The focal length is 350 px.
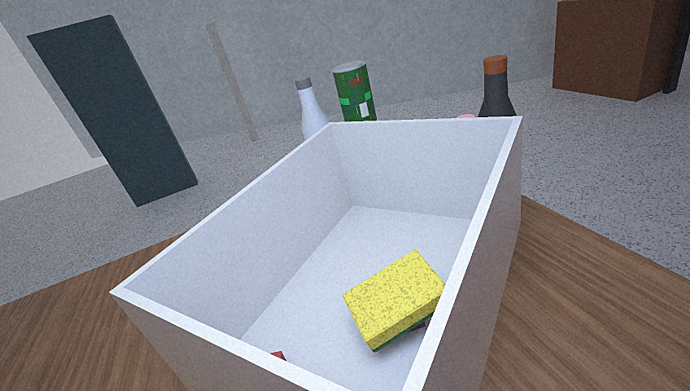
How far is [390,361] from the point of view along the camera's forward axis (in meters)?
0.385

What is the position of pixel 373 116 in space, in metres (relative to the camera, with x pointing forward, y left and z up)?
(0.701, -0.056, 0.159)

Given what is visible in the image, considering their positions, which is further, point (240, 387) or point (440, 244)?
point (440, 244)

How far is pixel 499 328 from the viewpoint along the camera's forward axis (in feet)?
1.281

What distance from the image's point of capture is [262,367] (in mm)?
221

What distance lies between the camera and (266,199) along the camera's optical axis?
0.479 meters

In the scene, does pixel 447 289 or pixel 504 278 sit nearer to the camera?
pixel 447 289

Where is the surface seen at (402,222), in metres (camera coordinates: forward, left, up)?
(0.591, -0.097, -0.046)

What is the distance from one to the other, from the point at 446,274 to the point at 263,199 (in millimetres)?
267

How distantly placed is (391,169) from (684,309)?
15.15 inches

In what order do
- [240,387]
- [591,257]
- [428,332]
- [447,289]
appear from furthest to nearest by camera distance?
[591,257]
[240,387]
[447,289]
[428,332]

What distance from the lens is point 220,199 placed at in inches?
108.81

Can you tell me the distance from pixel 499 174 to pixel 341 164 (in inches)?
12.93

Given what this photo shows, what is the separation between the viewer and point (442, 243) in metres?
0.525

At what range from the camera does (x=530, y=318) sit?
0.392 meters

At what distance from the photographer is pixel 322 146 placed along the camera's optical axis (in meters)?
0.577

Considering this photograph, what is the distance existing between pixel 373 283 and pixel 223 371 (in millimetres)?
178

